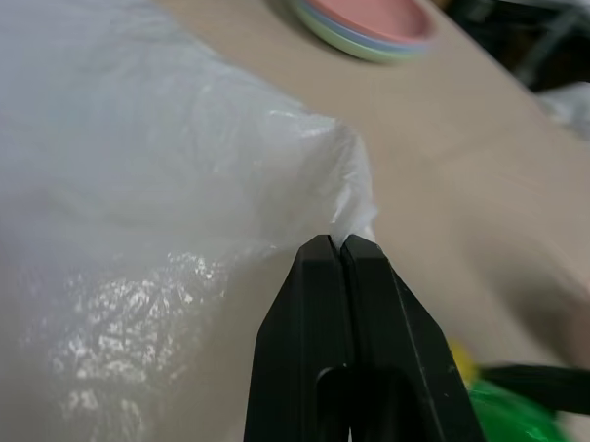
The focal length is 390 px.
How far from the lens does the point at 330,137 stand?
0.117 meters

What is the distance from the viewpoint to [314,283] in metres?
0.069

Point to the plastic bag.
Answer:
(132, 228)

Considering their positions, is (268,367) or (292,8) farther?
(292,8)

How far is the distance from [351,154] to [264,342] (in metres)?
0.063

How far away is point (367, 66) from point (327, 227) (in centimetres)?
38.5

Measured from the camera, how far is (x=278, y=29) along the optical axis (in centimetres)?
41.4

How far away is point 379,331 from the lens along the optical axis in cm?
6.0

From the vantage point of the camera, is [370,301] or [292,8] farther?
[292,8]

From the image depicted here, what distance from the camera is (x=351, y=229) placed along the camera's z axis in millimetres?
92

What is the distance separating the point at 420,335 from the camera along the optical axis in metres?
0.061

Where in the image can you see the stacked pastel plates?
(362, 23)

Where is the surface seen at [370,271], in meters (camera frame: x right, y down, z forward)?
(0.014, 0.009, 0.072)

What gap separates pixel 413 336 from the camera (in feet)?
0.198

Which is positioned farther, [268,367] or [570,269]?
[570,269]

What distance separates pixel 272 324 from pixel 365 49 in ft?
1.339

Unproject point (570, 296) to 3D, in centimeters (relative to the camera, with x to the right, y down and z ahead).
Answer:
(24.5, 6.7, 33.8)

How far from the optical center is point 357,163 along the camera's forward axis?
11.5 cm

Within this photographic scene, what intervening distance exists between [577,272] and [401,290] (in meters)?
0.384
